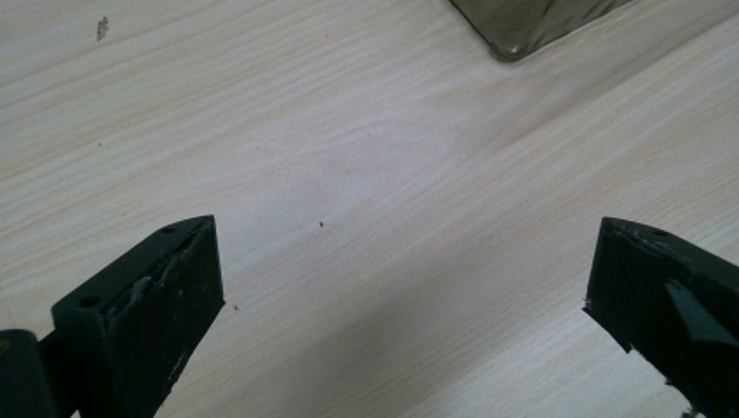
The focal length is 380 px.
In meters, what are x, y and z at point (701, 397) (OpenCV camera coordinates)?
(0.055, 0.031, 0.062)

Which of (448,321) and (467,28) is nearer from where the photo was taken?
(448,321)

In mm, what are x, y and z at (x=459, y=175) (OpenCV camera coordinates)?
(40, -15, 171)

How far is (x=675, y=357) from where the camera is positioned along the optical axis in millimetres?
67

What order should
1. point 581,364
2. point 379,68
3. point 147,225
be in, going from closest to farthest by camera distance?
point 581,364, point 147,225, point 379,68

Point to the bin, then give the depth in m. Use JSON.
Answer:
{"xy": [523, 26], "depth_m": 0.170}

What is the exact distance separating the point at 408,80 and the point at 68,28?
0.185m

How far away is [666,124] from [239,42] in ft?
0.703

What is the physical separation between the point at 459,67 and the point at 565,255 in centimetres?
10.3

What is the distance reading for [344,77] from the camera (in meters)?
0.189

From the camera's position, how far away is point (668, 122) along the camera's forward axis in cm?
17.7

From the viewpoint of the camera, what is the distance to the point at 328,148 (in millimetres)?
176

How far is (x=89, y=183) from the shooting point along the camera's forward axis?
0.172 m

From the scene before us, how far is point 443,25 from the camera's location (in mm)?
198

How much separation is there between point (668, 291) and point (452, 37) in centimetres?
16.5

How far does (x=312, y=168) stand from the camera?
6.83 inches

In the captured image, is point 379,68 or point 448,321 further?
point 379,68

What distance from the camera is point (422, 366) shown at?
144mm
